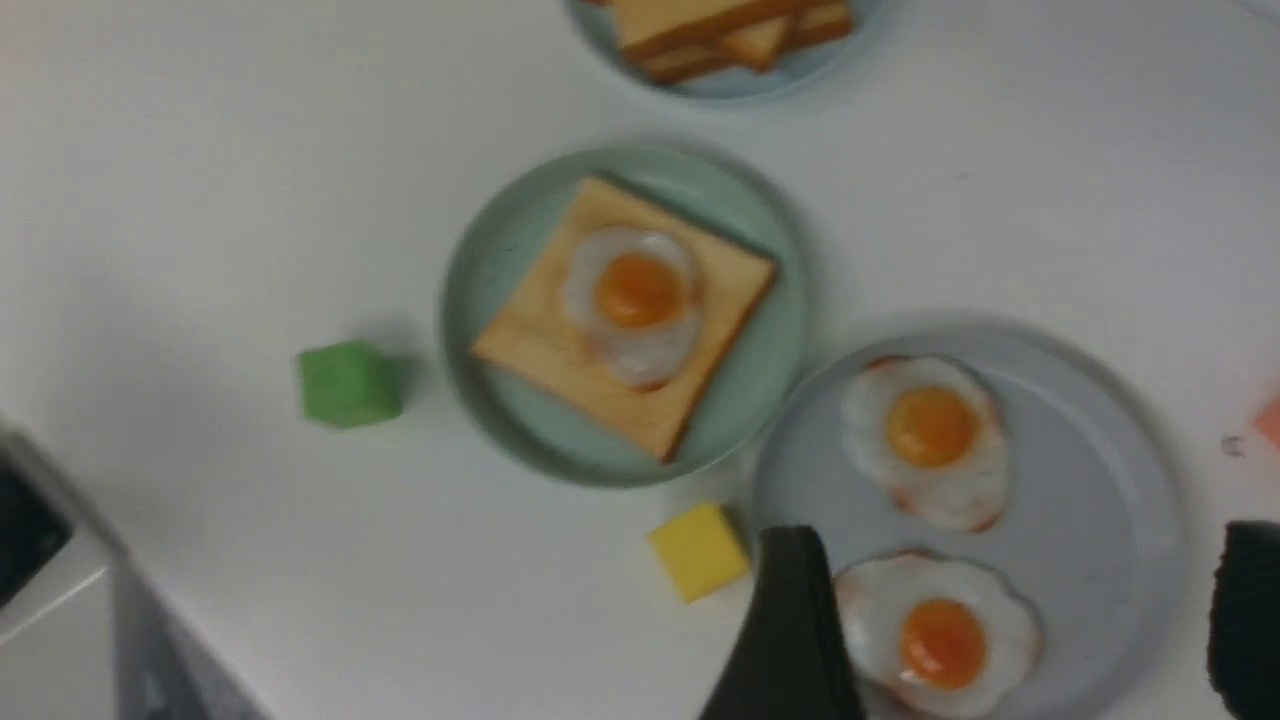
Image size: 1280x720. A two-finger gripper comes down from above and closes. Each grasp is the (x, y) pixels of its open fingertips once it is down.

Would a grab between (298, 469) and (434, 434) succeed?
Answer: No

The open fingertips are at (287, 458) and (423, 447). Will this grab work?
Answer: No

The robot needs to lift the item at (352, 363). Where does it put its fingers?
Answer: [[354, 335], [363, 451]]

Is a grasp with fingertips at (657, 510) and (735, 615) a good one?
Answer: Yes

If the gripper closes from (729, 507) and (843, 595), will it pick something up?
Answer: No

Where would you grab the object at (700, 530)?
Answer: [[654, 496], [757, 621]]

